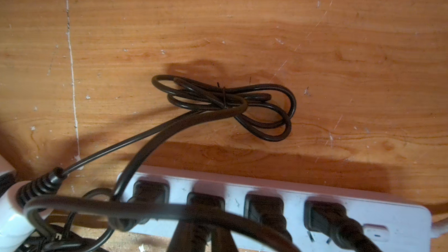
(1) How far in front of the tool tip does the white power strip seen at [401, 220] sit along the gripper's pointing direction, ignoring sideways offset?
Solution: 2.4cm
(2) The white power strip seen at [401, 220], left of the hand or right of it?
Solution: right
